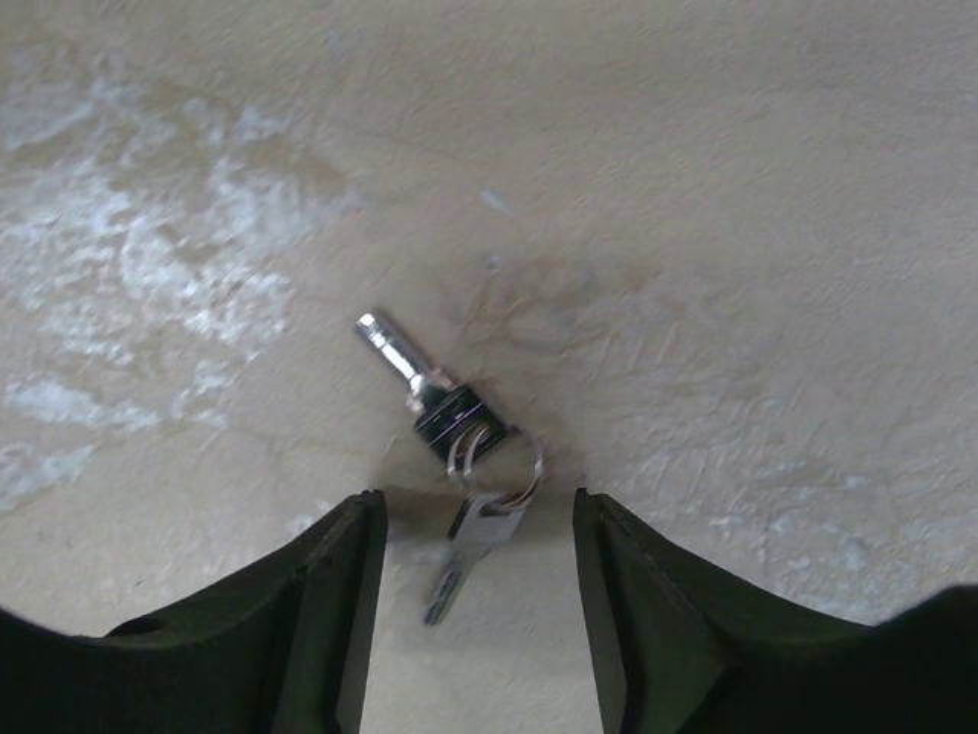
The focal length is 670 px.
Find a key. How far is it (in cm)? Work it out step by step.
Pixel: (451, 412)
Endpoints: (356, 324), (484, 453)
Size in the image = √((484 - 356)² + (453 - 324)²) = 182 px
Actual size ≈ 4.1 cm
Distance = focal length × actual size / size in the image = 670 × 4.1 / 182 = 15.1 cm
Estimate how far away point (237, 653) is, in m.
0.061
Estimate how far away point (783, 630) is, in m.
0.068
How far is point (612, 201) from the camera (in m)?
0.142
